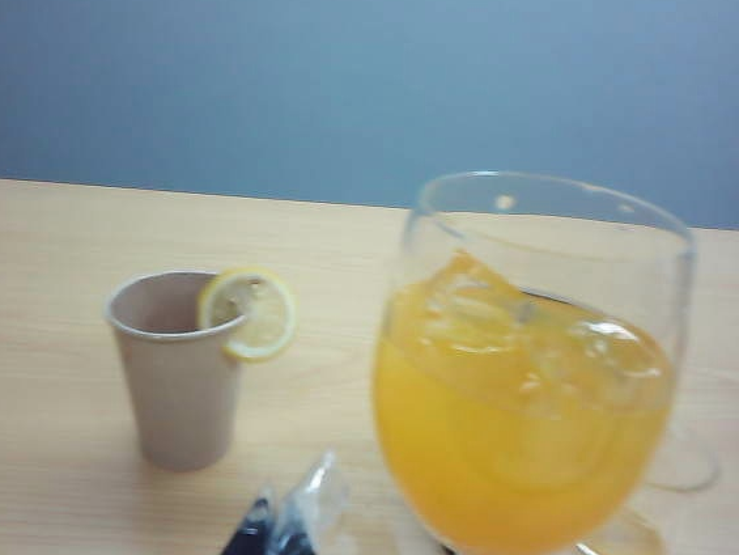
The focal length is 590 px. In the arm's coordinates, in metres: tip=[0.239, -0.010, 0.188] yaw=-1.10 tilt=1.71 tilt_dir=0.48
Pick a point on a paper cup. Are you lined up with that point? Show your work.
Paper cup: at (183, 363)
Where the gripper would land if it went straight down: below the image
Offset right in the image ≈ -0.063 m
Offset up in the image ≈ 0.181 m
Image right, in the arm's axes = (cos(yaw), sin(yaw)) = (cos(-1.10), sin(-1.10)) = (0.454, -0.891)
Image up, in the arm's axes = (-sin(yaw), cos(yaw)) = (0.891, 0.454)
Move = offset right × image right + offset up × image up = -0.063 × (0.454, -0.891) + 0.181 × (0.891, 0.454) = (0.133, 0.138) m
New position = tip + move = (0.239, -0.010) + (0.133, 0.138) = (0.372, 0.128) m
Length of the move = √(0.133² + 0.138²) = 0.192 m
Lined up (within 0.02 m)? 0.192 ≥ 0.02, so no
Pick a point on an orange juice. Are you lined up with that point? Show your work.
Orange juice: at (518, 427)
Where the gripper would land if it went straight down: below the image
Offset right in the image ≈ 0.051 m
Offset up in the image ≈ 0.041 m
Image right, in the arm's axes = (cos(yaw), sin(yaw)) = (cos(-1.10), sin(-1.10)) = (0.454, -0.891)
Image up, in the arm's axes = (-sin(yaw), cos(yaw)) = (0.891, 0.454)
Move = offset right × image right + offset up × image up = 0.051 × (0.454, -0.891) + 0.041 × (0.891, 0.454) = (0.060, -0.027) m
New position = tip + move = (0.239, -0.010) + (0.060, -0.027) = (0.299, -0.037) m
Length of the move = √(0.060² + (-0.027)²) = 0.066 m
Lined up (within 0.02 m)? 0.066 ≥ 0.02, so no
